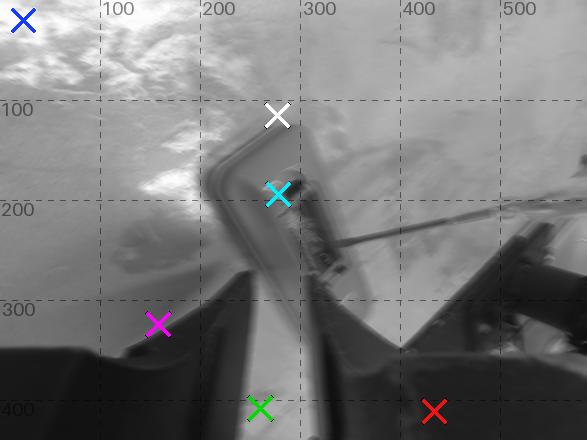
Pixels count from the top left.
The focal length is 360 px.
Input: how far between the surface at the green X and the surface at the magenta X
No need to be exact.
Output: approximately 92mm
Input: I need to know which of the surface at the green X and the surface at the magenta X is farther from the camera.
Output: the surface at the green X
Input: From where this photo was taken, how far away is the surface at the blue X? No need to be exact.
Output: approximately 100mm
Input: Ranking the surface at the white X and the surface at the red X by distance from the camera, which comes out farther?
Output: the surface at the white X
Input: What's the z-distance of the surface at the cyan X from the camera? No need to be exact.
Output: approximately 148mm
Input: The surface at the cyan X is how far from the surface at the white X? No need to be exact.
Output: approximately 40mm
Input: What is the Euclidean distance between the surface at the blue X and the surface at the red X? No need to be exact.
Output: approximately 135mm
